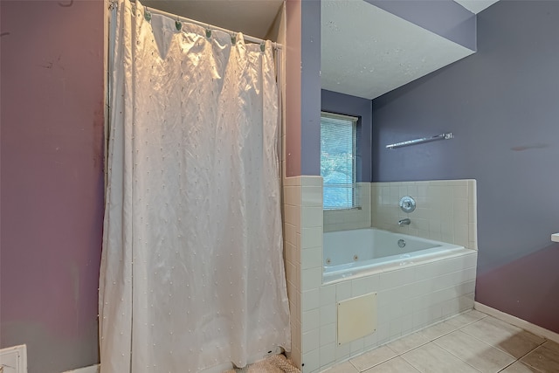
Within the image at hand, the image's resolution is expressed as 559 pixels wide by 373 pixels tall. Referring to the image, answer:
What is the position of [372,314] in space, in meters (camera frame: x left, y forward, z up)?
(-0.55, 1.33, -0.76)

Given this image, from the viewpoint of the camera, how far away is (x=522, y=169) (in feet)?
5.09

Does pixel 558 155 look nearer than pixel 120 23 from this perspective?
No

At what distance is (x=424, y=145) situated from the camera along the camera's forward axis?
220 cm

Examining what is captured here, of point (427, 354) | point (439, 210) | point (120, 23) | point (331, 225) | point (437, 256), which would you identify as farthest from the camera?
point (331, 225)

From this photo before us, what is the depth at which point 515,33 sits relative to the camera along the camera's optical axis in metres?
1.59

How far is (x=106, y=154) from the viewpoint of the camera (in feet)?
3.45

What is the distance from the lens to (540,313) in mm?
1470

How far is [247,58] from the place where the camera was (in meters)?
1.27

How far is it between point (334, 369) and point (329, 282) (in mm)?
467

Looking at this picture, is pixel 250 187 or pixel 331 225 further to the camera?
pixel 331 225

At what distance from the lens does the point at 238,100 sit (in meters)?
1.23

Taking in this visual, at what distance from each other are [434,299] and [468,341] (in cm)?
27

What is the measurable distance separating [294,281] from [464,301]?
149 centimetres

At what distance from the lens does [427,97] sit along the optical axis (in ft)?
7.09

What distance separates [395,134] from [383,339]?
1986mm

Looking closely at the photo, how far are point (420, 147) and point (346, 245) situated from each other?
1.27 metres

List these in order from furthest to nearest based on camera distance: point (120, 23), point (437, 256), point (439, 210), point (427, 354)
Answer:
1. point (439, 210)
2. point (437, 256)
3. point (427, 354)
4. point (120, 23)

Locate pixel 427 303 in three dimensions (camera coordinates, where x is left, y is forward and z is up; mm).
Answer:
(-1024, 1546, -809)

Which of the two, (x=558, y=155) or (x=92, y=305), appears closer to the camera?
(x=92, y=305)

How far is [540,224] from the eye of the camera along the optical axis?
1.47 meters

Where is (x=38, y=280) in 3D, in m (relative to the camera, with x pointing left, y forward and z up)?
(1.02, 0.95, -0.40)

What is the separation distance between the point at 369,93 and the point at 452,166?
122cm
